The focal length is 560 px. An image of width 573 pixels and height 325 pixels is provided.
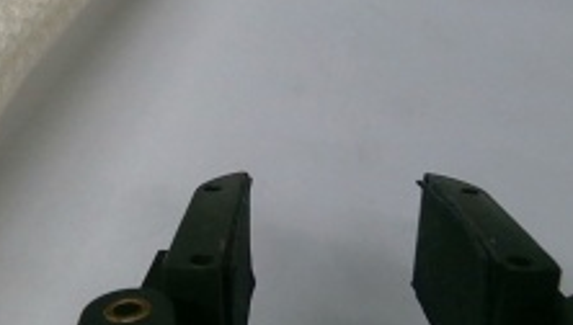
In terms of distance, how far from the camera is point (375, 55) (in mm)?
180

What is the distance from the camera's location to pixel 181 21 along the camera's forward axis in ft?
0.640

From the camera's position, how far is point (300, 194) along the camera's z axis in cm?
14.8

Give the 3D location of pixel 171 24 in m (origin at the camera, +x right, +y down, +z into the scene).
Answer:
(-0.039, -0.047, 0.194)

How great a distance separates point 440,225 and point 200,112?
0.096m

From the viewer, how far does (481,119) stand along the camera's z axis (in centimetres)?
16.2

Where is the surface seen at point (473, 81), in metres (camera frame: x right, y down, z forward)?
(0.057, -0.024, 0.171)

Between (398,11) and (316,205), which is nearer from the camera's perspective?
(316,205)

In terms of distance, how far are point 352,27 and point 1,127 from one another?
0.375 feet

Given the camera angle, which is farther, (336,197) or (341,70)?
(341,70)

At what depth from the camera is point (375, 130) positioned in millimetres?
161

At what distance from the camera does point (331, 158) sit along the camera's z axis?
155mm

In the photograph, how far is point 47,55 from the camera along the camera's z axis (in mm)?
186

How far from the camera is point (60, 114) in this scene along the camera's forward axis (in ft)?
0.556

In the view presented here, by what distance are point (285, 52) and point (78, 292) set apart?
0.097 m

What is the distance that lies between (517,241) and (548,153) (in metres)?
0.087

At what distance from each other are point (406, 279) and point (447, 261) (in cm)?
4.6

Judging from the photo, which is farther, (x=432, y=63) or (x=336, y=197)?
(x=432, y=63)

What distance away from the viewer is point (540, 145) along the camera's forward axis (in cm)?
15.5

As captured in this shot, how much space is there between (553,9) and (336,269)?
12.4cm

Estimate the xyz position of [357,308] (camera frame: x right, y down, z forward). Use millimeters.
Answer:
(16, 34, 127)
